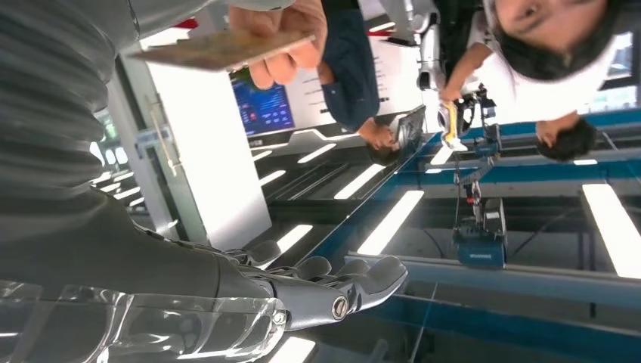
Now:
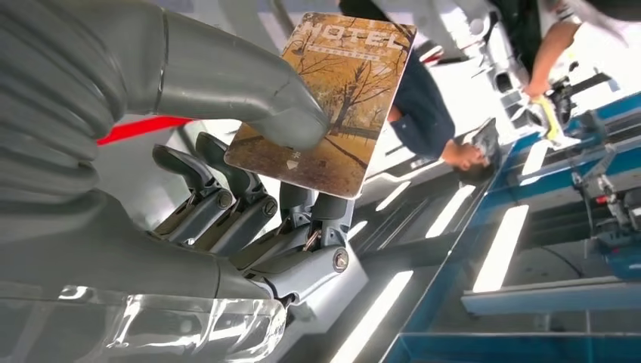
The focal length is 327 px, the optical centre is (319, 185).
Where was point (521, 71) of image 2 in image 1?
[441, 76]
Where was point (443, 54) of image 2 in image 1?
[394, 32]
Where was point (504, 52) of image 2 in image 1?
[432, 54]
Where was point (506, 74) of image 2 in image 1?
[428, 74]
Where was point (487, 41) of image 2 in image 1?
[422, 38]
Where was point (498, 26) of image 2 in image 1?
[434, 29]
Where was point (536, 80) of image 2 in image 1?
[450, 87]
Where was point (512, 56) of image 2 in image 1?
[437, 59]
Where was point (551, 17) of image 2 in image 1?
[479, 35]
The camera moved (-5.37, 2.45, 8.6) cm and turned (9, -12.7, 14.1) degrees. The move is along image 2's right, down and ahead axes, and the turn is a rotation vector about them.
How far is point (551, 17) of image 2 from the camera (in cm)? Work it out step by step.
Same point in image 1: (479, 35)
Lens distortion: small
Corrected for the turn = (479, 35) rotated by (-9, 12.7, -14.1) degrees = (524, 34)
Shift in x = 524 - 551 = -27 px
Pixels from centre = 524 - 319 = 205 px
Depth = (focal length × move right - pixels from centre × move ahead) / shift = (327 × (-5.37) - 205 × 8.6) / (-27) = (-1755.99 - 1763) / (-27) = -3518.99 / (-27) = 130.3 cm
